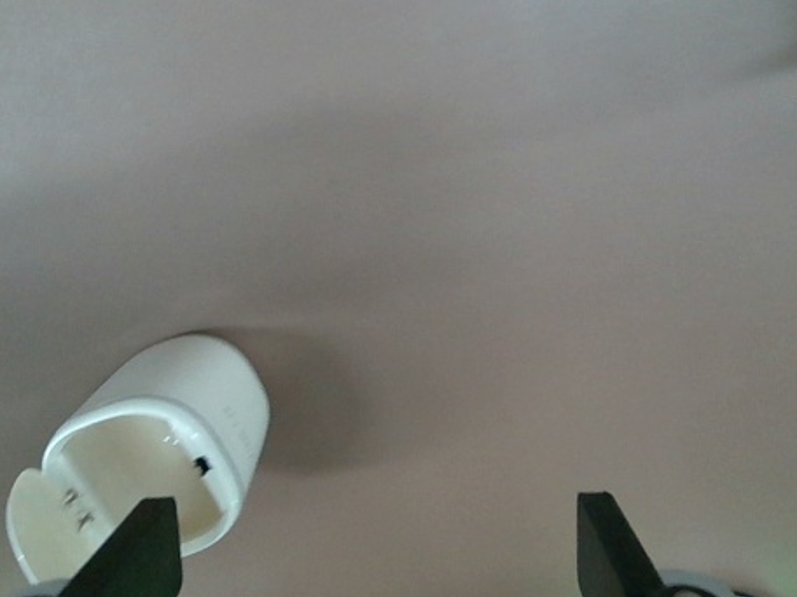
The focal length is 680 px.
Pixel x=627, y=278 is 0cm above the table.
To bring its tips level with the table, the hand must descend 40cm.
